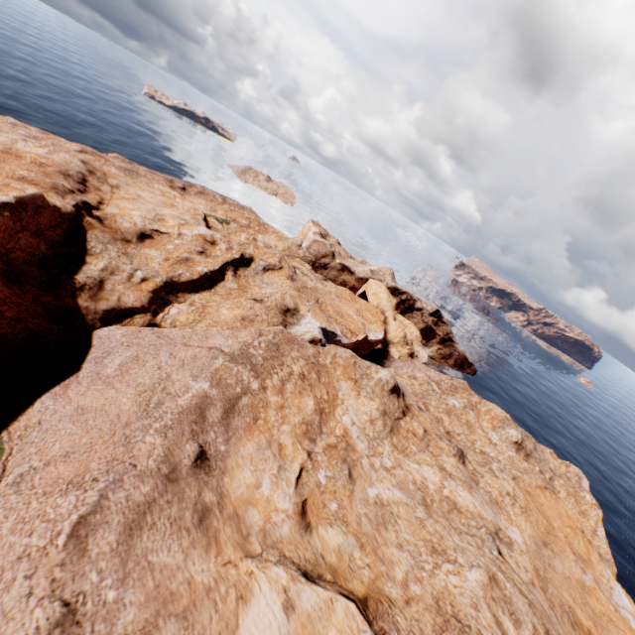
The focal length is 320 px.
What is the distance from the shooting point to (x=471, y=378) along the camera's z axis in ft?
251

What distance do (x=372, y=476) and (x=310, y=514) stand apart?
633cm

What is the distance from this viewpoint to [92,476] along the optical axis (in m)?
13.2

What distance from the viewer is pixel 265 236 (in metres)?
62.0

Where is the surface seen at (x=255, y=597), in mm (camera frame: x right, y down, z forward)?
(-2388, 10794, 12227)

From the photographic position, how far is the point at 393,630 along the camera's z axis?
1445cm

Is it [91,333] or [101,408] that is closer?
[101,408]

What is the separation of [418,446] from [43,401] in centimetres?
2620

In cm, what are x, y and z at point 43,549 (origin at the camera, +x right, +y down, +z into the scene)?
(-911, 769, 1054)

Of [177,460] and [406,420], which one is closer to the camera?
[177,460]

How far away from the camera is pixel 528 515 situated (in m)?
25.1

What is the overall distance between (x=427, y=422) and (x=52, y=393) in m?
30.1

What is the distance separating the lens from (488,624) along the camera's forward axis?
48.7 ft

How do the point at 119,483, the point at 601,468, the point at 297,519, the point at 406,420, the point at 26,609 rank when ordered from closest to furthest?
the point at 26,609, the point at 119,483, the point at 297,519, the point at 406,420, the point at 601,468

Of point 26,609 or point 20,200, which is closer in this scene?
point 26,609

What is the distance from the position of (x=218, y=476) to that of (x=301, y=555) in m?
5.46

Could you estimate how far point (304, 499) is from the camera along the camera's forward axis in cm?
1781

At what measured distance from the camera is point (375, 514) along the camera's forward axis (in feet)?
63.5

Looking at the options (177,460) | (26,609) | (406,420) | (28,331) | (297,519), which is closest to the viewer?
(26,609)

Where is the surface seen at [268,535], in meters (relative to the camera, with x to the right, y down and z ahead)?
(-2.37, 10.51, 15.32)

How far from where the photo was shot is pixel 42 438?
48.8ft

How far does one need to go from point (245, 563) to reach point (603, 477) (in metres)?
90.6

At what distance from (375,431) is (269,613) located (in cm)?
1567
